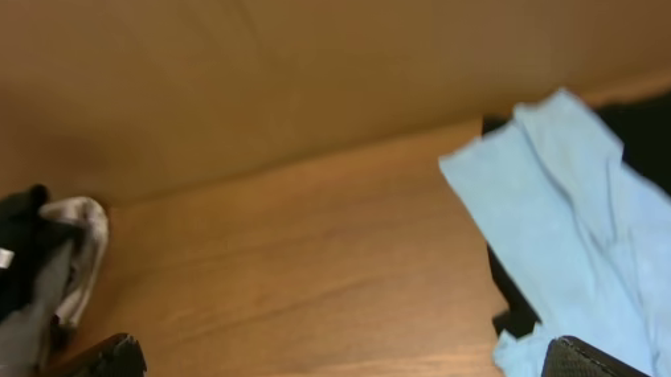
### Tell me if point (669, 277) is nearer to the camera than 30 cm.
nope

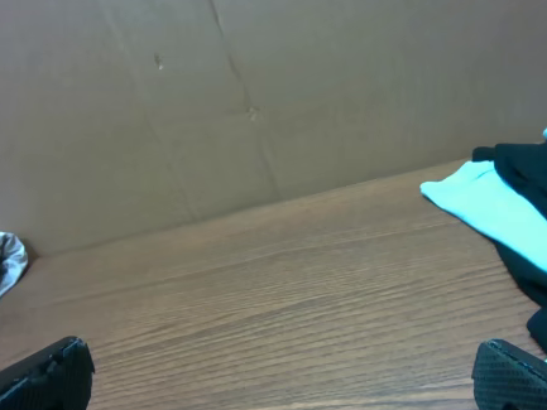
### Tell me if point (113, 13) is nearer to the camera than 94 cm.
yep

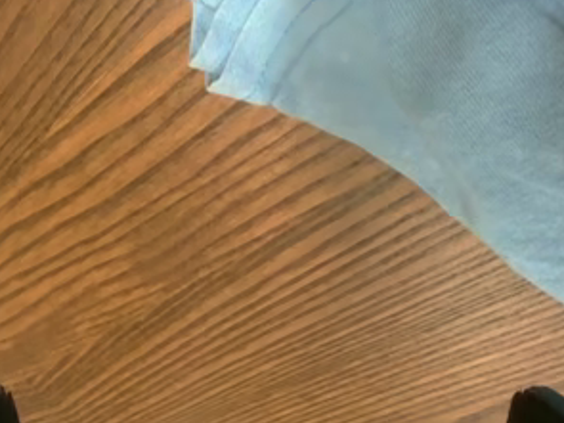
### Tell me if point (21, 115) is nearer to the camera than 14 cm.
nope

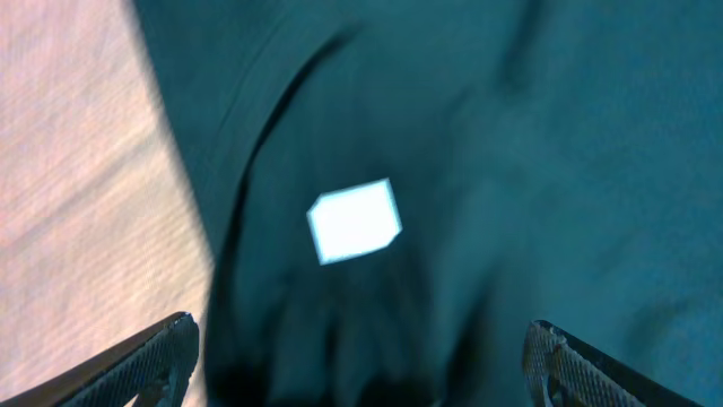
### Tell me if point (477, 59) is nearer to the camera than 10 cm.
nope

